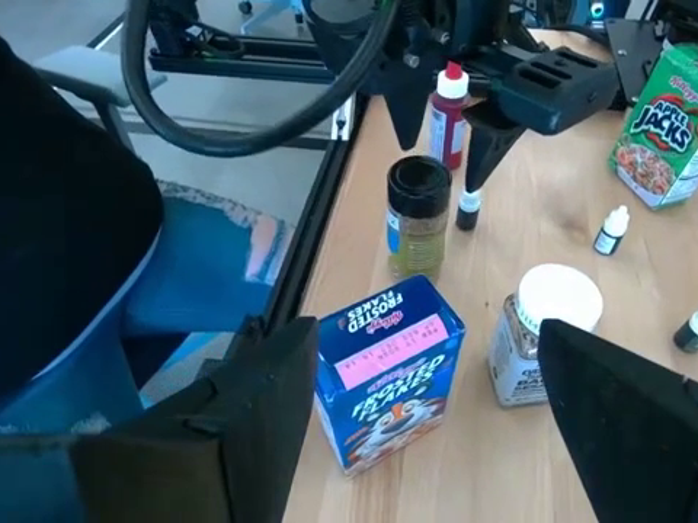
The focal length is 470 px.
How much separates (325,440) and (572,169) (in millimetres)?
357

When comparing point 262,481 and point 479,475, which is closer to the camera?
point 262,481

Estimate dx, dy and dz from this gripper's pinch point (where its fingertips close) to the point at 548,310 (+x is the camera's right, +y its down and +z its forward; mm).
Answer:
(87, 8, 135)

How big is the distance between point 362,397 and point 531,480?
5.79 inches

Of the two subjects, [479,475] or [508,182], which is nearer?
[479,475]

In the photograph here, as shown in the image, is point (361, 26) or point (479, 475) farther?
point (479, 475)

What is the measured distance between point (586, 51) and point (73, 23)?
9.394ft

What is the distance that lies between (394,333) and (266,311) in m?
0.180

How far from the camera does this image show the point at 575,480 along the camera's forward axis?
0.932 ft

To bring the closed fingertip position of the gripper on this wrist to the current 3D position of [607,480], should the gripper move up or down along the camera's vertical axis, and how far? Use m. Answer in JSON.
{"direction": "down", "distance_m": 0.019}

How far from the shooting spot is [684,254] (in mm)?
387

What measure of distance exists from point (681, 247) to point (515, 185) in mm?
157

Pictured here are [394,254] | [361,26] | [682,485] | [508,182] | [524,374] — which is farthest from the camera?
[508,182]

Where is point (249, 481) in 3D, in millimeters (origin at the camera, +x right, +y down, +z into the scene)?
(-14, 31, 69)

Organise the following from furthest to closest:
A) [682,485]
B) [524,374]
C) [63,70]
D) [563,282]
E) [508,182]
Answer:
[63,70], [508,182], [524,374], [563,282], [682,485]

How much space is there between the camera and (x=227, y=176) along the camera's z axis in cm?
174.6

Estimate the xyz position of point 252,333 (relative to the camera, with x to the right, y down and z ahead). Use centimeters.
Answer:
(-6.5, 4.9, 32.9)

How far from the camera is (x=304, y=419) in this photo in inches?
3.79

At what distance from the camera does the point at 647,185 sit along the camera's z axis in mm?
416

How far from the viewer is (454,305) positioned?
0.372 m

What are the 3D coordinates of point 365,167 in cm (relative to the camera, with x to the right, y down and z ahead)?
(1.8, -9.6, 48.5)

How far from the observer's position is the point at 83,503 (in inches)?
1.48

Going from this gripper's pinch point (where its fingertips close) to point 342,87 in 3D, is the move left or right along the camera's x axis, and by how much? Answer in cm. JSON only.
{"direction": "left", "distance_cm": 2.2}

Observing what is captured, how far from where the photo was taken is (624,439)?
0.072m

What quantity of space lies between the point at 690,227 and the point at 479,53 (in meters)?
0.305

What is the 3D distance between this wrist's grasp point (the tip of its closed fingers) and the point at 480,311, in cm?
27.3

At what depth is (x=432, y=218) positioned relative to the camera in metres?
0.327
